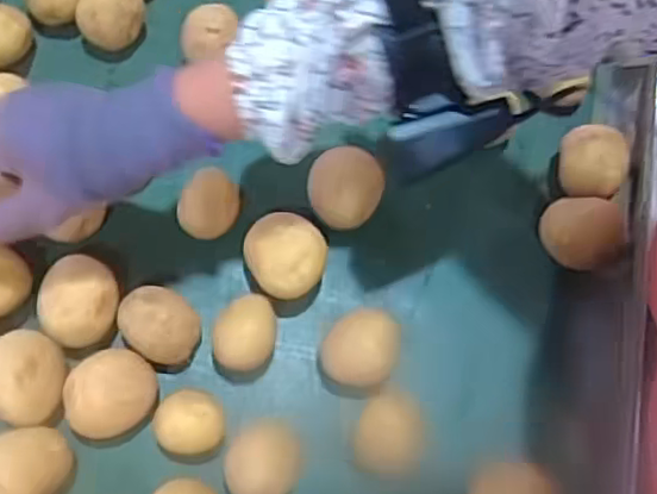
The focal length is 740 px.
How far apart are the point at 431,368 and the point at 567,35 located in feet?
0.847

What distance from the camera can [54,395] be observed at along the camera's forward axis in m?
0.442

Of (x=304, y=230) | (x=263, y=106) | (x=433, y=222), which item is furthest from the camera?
(x=433, y=222)

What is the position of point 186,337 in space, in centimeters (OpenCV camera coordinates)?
(-9.2, 5.8, 47.0)

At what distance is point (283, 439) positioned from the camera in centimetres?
45.2

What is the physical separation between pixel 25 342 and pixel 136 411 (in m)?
0.083

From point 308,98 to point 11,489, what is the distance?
0.894 ft

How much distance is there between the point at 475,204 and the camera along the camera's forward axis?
1.730 feet

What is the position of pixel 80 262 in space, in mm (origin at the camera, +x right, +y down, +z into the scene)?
(-164, 10, 480)

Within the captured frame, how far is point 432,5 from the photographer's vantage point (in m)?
0.366

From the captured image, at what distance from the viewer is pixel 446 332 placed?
0.531 metres

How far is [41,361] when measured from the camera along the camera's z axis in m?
0.447

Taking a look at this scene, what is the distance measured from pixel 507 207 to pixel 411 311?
0.100 metres

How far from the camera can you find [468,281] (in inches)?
20.94

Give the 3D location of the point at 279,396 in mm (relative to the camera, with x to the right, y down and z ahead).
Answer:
(-35, 105, 513)

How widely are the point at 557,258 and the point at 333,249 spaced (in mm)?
155

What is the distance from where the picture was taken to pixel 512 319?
53.2 cm

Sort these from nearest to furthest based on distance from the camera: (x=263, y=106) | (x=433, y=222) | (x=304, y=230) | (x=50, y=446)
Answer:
(x=263, y=106) < (x=50, y=446) < (x=304, y=230) < (x=433, y=222)

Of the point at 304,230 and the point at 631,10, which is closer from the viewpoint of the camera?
the point at 631,10

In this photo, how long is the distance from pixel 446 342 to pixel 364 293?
69mm

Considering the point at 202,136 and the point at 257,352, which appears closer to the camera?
the point at 202,136

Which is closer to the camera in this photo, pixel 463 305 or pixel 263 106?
pixel 263 106

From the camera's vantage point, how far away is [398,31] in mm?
371
